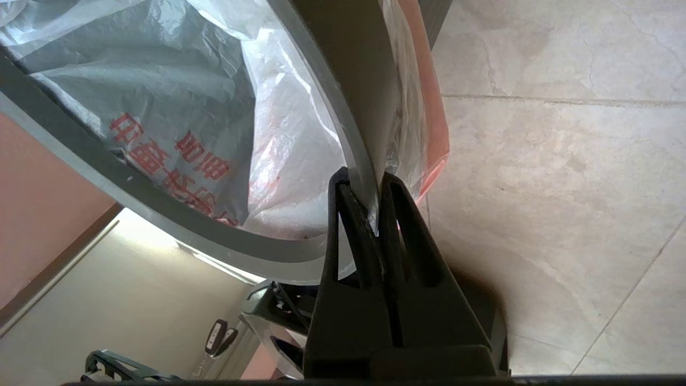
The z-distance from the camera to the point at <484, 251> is 587 millimetres.
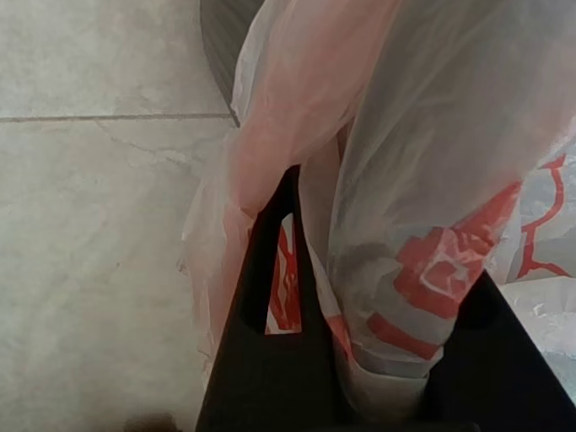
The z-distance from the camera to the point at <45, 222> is 387 millimetres.
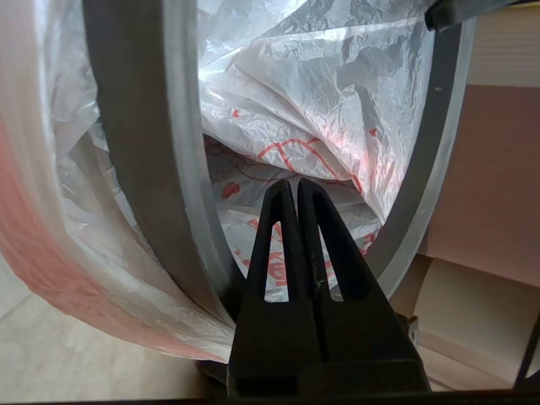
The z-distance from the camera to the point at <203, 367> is 544 millimetres.
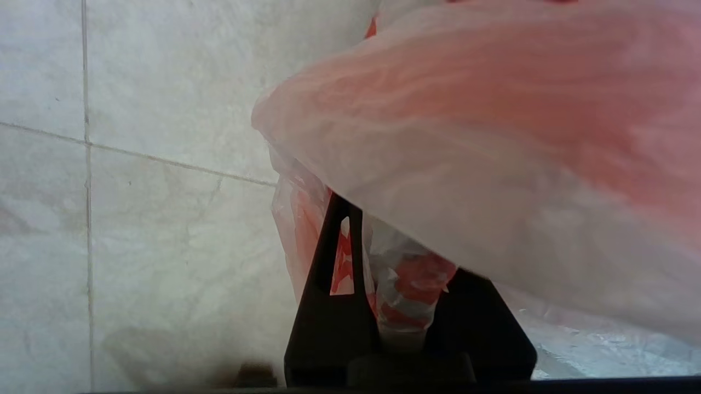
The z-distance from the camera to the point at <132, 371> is 452 millimetres.
